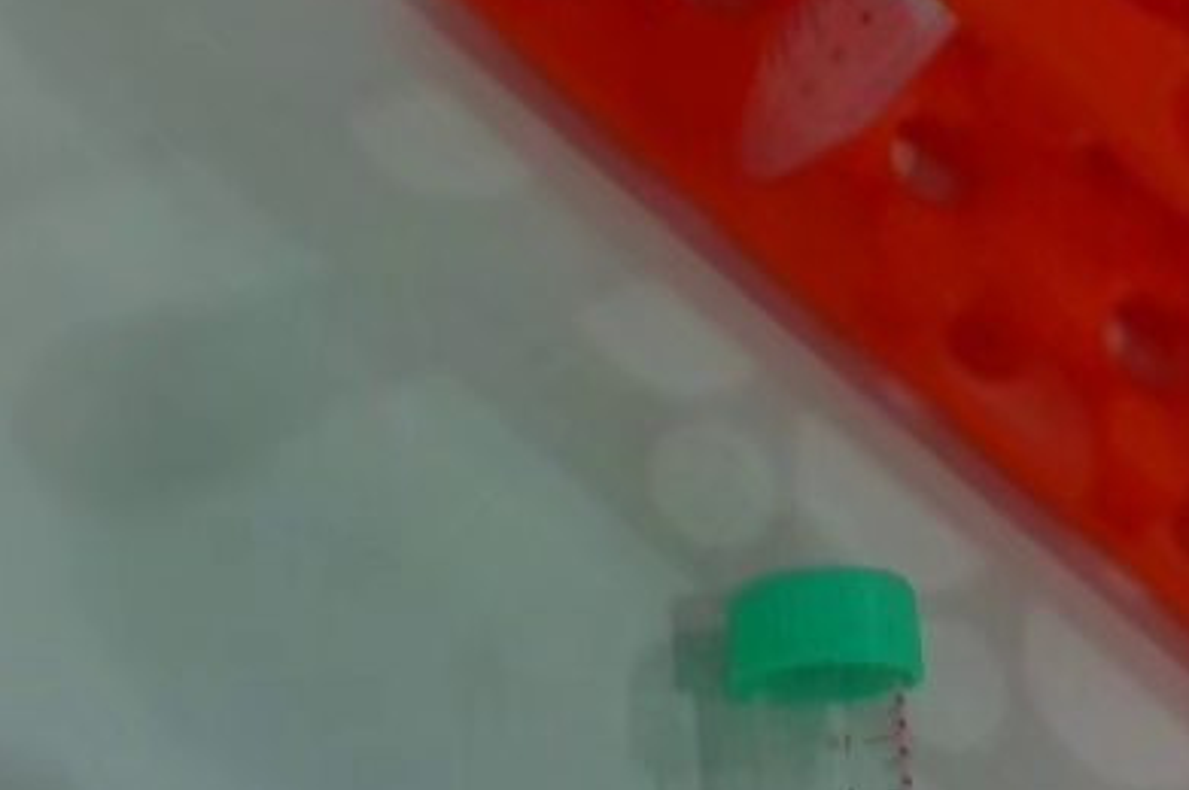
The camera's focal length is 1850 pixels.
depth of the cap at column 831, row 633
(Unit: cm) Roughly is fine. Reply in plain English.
The cap at column 831, row 633 is at a depth of 19 centimeters.

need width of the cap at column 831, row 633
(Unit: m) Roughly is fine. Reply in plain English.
The true width of the cap at column 831, row 633 is 0.02 meters.

